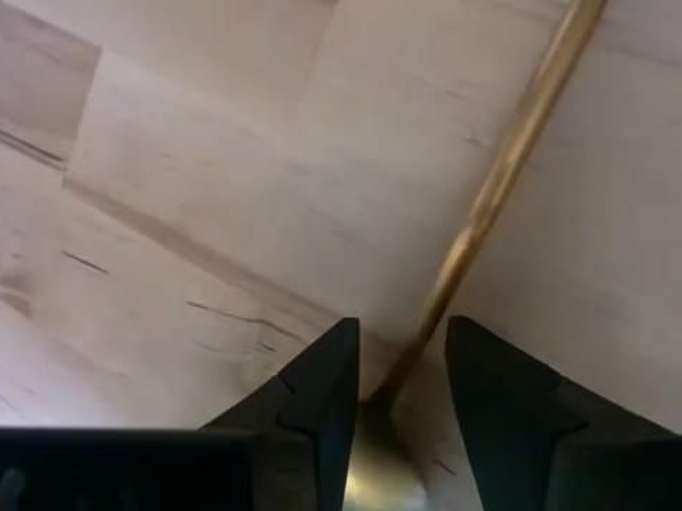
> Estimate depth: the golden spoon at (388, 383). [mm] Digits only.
106
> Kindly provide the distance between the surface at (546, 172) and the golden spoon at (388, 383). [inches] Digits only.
2.3
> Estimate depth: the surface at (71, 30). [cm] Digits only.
12.6
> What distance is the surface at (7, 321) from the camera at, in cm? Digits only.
14.4
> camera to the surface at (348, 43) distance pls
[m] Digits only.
0.101
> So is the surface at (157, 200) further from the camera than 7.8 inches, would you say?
no
